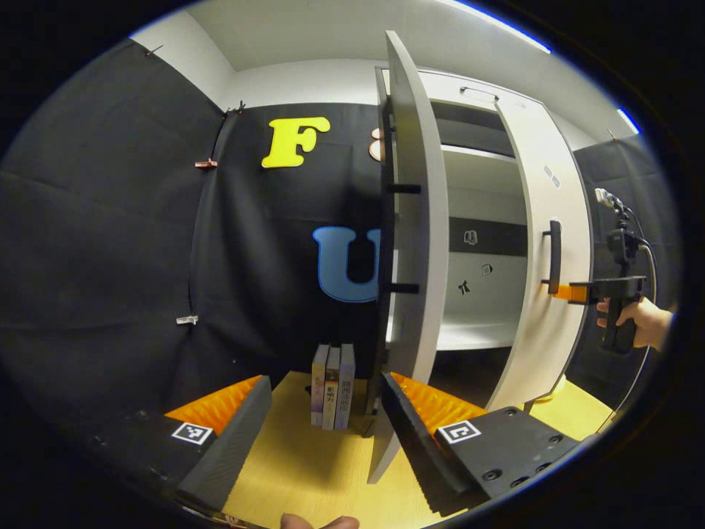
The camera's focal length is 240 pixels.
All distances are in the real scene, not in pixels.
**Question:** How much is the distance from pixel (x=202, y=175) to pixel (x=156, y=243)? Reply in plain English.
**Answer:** Best guess: 37.0 centimetres.

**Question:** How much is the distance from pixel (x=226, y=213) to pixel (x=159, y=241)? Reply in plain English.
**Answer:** Best guess: 30.5 centimetres.

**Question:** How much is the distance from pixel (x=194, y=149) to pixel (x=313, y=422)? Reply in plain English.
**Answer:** Best guess: 116.2 centimetres.

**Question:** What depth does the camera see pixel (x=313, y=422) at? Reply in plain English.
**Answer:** Roughly 54.7 centimetres from the viewpoint.

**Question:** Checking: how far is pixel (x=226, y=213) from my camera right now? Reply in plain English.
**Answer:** Its depth is about 79.9 centimetres.

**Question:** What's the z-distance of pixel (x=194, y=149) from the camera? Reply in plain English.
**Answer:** Looks like 64.6 centimetres.

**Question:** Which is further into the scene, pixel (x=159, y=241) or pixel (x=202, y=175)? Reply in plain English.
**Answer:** Pixel (x=202, y=175) is deeper.

